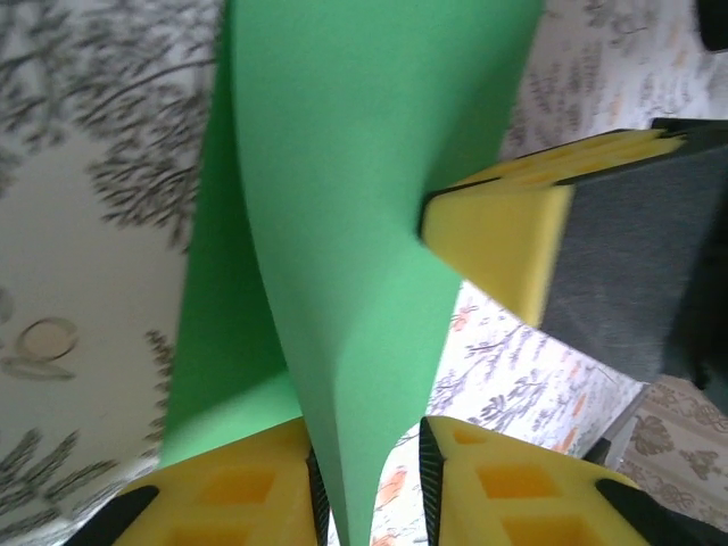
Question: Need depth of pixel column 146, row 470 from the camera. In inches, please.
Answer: Close to 3.5in.

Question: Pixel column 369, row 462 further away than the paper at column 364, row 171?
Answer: Yes

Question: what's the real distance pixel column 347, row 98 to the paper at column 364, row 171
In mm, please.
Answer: About 17mm.

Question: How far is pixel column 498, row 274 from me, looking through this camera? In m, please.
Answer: Maybe 0.109m.

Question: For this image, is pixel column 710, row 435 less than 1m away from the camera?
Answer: Yes

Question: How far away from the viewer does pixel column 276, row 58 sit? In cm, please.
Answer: It's 8.0cm away.

